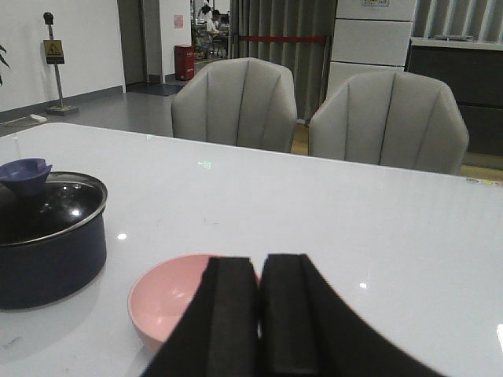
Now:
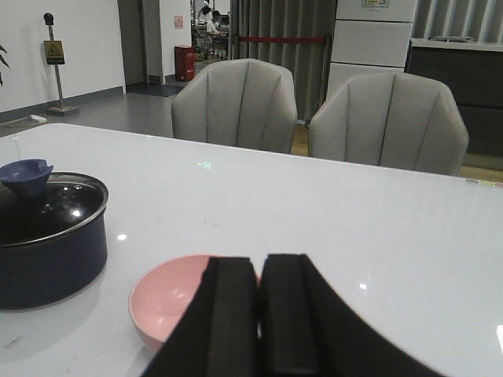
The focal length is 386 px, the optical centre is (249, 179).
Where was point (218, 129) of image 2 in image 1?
[218, 129]
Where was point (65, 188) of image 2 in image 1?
[64, 188]
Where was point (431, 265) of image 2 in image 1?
[432, 264]
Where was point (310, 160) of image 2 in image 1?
[310, 159]
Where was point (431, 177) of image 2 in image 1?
[432, 177]
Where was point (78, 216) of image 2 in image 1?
[78, 215]
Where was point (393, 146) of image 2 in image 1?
[393, 145]
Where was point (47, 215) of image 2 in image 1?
[46, 214]
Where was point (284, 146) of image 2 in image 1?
[284, 145]
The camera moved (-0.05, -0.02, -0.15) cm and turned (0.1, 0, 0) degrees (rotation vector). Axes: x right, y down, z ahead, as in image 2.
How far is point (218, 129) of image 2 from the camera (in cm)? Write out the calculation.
Match in image 1: (218, 129)
Lens distortion: small
Corrected for the turn = (218, 129) rotated by (-0.1, 0, 0) degrees = (218, 130)
Disparity in y = 130 - 129 = 1 px, too small to triangulate
Depth ≈ 151.4 cm
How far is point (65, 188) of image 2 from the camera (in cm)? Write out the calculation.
Match in image 1: (64, 188)
Lens distortion: small
Corrected for the turn = (64, 188) rotated by (-0.1, 0, 0) degrees = (64, 189)
Disparity in x = 64 - 65 = -1 px, too small to triangulate
Depth ≈ 51.7 cm
